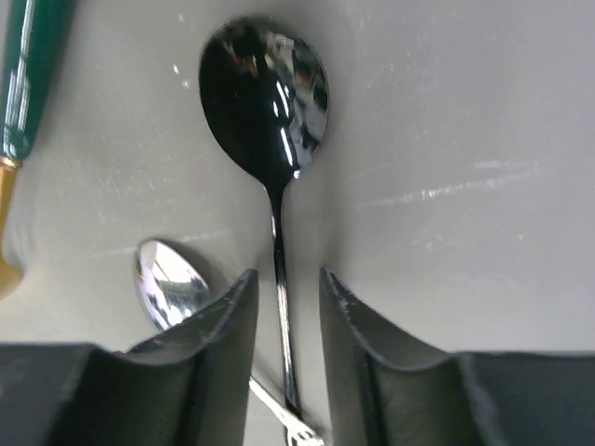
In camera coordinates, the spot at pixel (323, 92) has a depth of 4.5 inches.
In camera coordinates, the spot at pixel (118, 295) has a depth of 6.4 inches.
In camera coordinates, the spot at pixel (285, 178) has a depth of 5.1 inches.
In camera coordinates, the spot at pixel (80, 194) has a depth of 5.6 inches.
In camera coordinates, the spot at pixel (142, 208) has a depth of 5.6 inches.
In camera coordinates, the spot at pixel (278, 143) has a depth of 4.8 inches.
